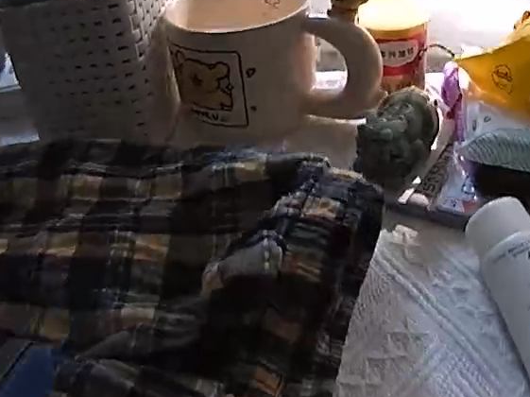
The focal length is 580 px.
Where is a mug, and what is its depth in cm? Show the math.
Location: (236, 37)
Opposite edges: (176, 77), (363, 29)
Apparent size = √((363 - 176)² + (77 - 29)²) = 193 px
Actual size ≈ 12.1 cm
Distance = focal length × actual size / apparent size = 580 × 12.1 / 193 = 36.4 cm
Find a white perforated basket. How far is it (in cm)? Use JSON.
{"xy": [94, 76], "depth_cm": 34.0}
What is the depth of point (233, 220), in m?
0.27
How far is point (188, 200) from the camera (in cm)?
28.4
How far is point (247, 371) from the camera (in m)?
0.22
